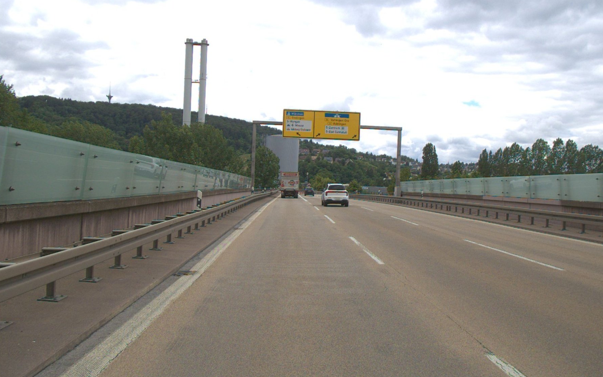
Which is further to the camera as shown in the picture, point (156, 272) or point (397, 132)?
point (397, 132)

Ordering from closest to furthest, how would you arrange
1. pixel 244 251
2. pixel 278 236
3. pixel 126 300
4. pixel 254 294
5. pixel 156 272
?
pixel 126 300 < pixel 254 294 < pixel 156 272 < pixel 244 251 < pixel 278 236

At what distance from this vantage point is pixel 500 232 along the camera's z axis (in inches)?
757

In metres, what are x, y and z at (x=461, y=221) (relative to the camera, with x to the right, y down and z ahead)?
(7.43, 1.44, 25.23)

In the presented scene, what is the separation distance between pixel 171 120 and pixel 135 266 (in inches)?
2075

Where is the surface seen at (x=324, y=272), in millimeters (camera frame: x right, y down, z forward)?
(428, 1458, 9923)

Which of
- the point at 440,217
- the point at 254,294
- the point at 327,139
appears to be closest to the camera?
the point at 254,294

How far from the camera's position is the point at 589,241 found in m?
16.5

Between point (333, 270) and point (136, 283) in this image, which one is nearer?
point (136, 283)

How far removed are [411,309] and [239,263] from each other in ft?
15.3

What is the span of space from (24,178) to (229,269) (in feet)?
12.7

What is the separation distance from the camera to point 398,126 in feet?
186

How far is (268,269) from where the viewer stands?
10.2m

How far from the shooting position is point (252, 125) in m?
56.1

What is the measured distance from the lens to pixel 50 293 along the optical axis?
668 centimetres

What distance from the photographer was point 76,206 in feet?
30.9

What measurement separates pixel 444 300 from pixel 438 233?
37.5ft

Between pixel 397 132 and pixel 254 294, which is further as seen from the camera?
pixel 397 132

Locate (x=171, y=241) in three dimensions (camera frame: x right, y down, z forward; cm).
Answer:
(-319, 124, 1339)

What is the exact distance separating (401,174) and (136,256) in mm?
56114

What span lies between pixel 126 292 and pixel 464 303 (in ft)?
15.0

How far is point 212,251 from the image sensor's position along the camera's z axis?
41.7ft

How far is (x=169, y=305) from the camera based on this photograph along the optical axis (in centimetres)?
704
